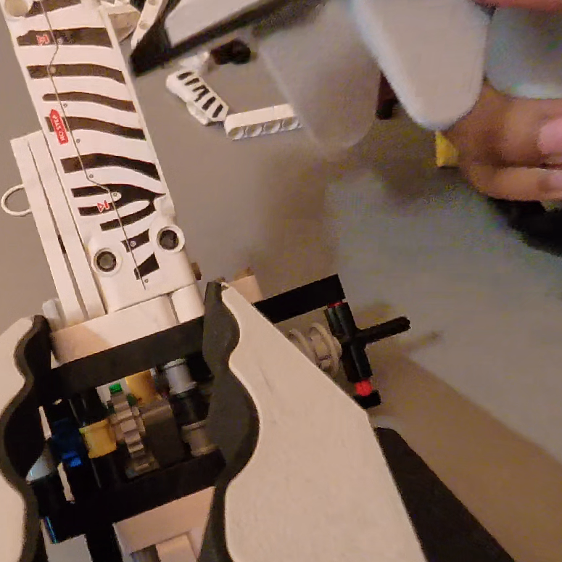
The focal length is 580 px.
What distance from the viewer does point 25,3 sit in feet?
0.48

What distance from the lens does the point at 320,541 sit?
76 millimetres

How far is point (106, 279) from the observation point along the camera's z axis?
0.441 ft

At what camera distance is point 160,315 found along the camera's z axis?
0.14 metres

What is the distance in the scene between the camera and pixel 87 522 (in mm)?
121

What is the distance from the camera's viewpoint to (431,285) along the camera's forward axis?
23.9 centimetres

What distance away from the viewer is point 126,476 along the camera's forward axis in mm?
128
